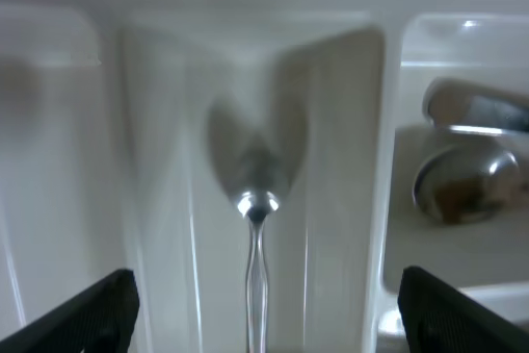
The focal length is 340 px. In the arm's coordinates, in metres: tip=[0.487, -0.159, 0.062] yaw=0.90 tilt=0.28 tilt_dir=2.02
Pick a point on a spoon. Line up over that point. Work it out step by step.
Spoon: at (262, 181)
Where the gripper would land: (252, 212)
Gap right in the picture: about 0.004 m
Gap up in the picture: about 0.014 m
Picture right, in the arm's axes = (cos(yaw), sin(yaw)) = (cos(0.90), sin(0.90)) = (0.622, 0.783)
Picture up, in the arm's axes = (-sin(yaw), cos(yaw)) = (-0.783, 0.622)
Move = gap right * picture right + gap up * picture up = 0.004 * (0.622, 0.783) + 0.014 * (-0.783, 0.622) = (-0.008, 0.012) m
New position = tip + move = (0.487, -0.159) + (-0.008, 0.012) = (0.479, -0.147) m
Length of the move = sqrt((-0.008)^2 + 0.012^2) = 0.014 m
Lined up already (within 0.02 m)? 0.014 < 0.02, so yes
